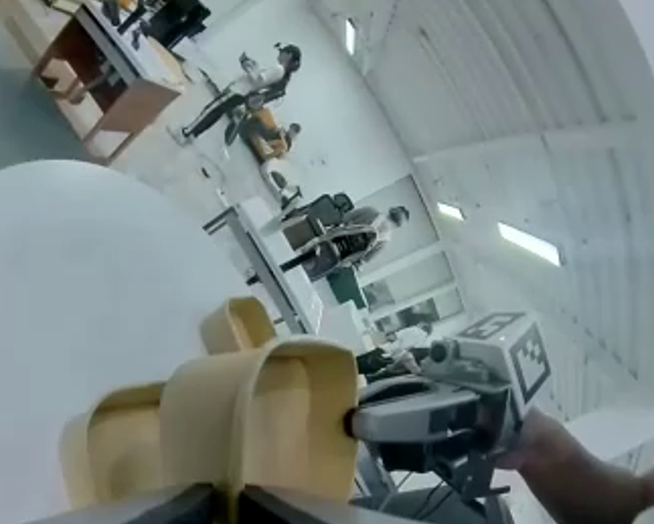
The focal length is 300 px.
Prompt: Guess how far the spot at pixel (35, 253) is from the lens.
[a] 32 cm
[b] 9 cm
[c] 17 cm
Response: c

Prompt: Quick one: depth of the spot at pixel (11, 440)?
[a] 26 cm
[b] 9 cm
[c] 15 cm
Response: b

Prompt: Estimate the camera's range to the spot at pixel (201, 189).
[a] 737 cm
[b] 463 cm
[c] 291 cm
[d] 183 cm
Response: c

Prompt: Which one is farther, camera-wise: the spot at pixel (474, 401) or the spot at pixel (308, 304)?
[a] the spot at pixel (474, 401)
[b] the spot at pixel (308, 304)
Response: b

Prompt: In this picture, how far from the camera is the spot at pixel (65, 330)?
[a] 9 cm
[b] 16 cm
Response: b

